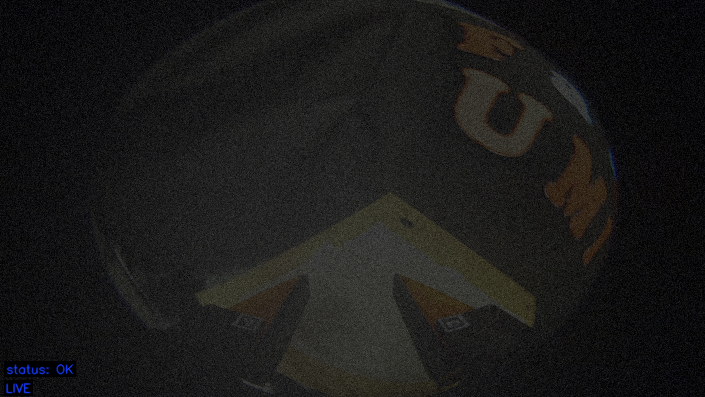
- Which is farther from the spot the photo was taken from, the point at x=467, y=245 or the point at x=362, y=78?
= point at x=467, y=245
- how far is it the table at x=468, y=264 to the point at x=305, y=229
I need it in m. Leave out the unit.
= 0.727
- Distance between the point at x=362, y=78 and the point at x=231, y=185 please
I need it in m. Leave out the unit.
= 0.610
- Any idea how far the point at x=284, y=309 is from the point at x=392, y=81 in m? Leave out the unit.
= 0.705
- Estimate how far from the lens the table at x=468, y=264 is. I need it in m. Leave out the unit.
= 0.466
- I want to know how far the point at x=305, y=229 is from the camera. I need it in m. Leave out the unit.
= 0.836
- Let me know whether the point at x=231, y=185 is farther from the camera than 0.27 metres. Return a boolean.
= True
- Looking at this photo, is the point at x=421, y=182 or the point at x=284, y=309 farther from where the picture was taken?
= point at x=421, y=182
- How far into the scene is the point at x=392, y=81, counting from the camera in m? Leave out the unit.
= 0.472
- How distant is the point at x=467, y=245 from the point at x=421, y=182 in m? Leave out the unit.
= 0.341
